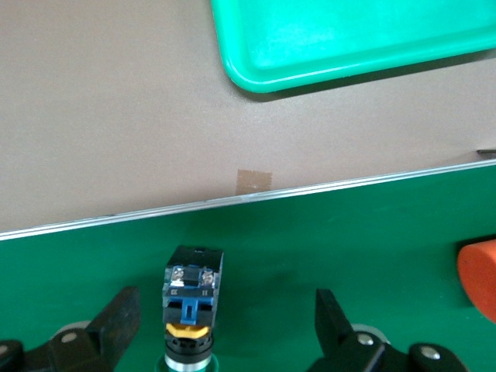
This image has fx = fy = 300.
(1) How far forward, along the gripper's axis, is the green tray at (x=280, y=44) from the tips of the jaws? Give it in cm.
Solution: approx. 9.6 cm
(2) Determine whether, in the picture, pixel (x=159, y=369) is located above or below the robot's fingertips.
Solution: below
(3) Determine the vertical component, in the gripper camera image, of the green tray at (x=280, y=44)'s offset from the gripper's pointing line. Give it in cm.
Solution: up by 16.5 cm
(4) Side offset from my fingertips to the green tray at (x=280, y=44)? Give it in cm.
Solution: right by 3.6 cm
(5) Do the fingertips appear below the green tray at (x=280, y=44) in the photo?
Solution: yes
